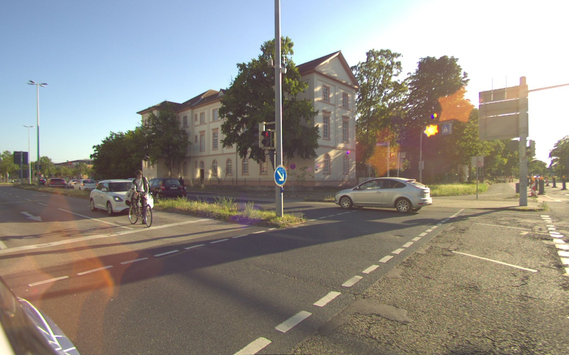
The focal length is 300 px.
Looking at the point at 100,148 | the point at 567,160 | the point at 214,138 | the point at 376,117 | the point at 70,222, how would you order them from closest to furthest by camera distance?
the point at 70,222
the point at 376,117
the point at 214,138
the point at 100,148
the point at 567,160

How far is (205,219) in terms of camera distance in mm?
10489

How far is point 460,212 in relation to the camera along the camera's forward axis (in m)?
11.9

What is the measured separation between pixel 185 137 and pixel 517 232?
43.7 m

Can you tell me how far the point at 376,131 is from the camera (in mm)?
38273

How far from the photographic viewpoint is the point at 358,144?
4343 cm

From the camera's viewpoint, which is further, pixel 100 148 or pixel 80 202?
pixel 100 148

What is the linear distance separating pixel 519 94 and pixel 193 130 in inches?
1671

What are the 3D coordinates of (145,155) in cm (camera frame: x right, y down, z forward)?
(-2070, -314, 4555)

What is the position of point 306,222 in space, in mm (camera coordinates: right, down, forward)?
(862, 1435, 9486)

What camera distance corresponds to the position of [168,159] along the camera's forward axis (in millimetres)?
46344

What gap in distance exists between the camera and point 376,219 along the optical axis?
9992mm

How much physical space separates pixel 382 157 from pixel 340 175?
845 centimetres

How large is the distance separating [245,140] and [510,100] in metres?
20.5

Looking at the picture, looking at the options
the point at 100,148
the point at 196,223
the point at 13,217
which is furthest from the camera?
the point at 100,148

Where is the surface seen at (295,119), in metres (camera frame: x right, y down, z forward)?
(1.35, -4.91, 26.02)

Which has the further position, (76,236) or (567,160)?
(567,160)

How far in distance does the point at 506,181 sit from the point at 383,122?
46110mm

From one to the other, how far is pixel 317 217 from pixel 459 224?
4410mm

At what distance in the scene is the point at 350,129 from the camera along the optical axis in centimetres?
3711

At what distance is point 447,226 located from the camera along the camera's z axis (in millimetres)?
8559

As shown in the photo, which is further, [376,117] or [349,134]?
[376,117]

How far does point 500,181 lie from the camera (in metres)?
69.6
